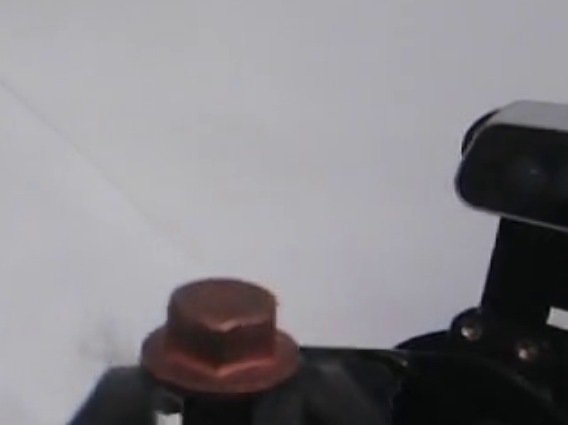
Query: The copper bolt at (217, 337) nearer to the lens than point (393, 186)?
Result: yes
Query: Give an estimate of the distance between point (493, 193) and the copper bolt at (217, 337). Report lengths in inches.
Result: 4.5 inches
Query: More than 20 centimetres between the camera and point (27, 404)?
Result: yes
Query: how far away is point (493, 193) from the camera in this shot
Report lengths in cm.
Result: 20.6 centimetres
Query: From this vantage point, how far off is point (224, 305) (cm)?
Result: 11.3 centimetres
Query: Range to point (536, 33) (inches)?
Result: 21.1 inches
